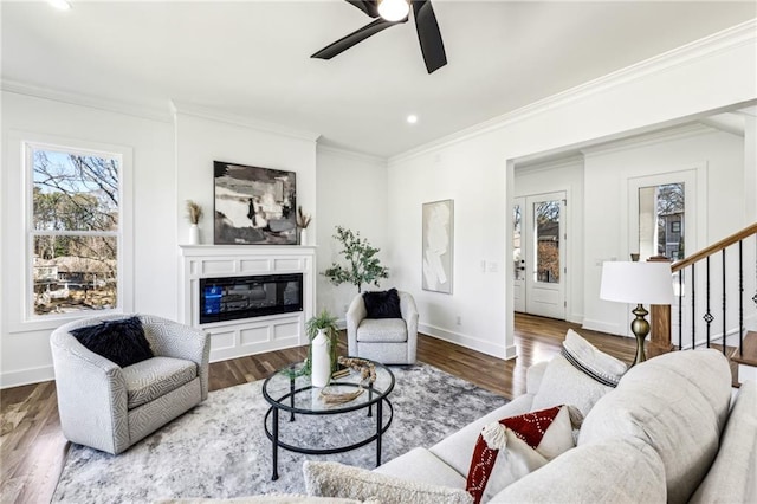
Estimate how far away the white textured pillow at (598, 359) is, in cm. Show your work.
Opposite edges: (562, 341), (621, 378)
Real span ≈ 31.7 cm
Apparent span = √((621 - 562)² + (378 - 341)²) = 70 px
Focal length ≈ 330 px
Distance from the camera = focal length · real span / apparent span = 330 · 31.7 / 70 = 149.4 cm
